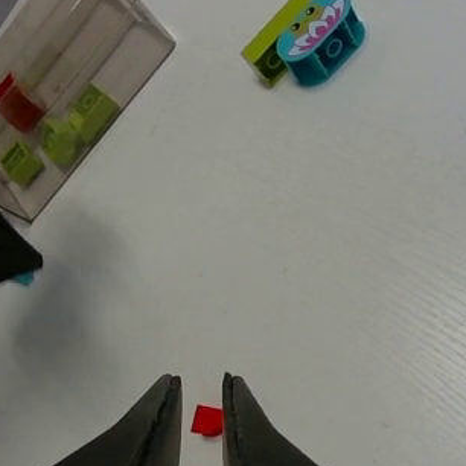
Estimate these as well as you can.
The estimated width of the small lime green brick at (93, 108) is 4.3cm.
